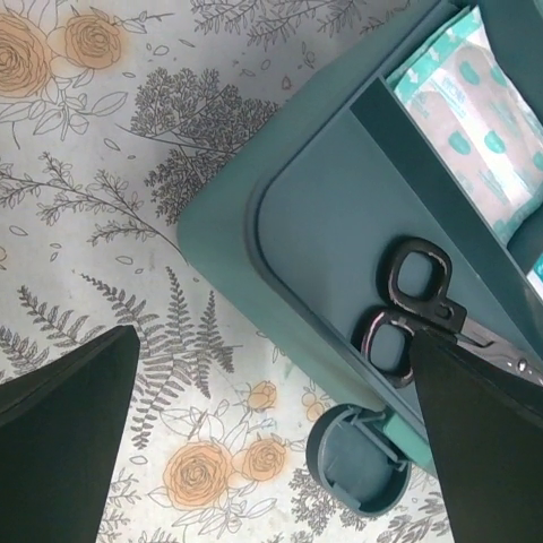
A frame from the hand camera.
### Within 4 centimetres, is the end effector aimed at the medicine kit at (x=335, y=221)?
Yep.

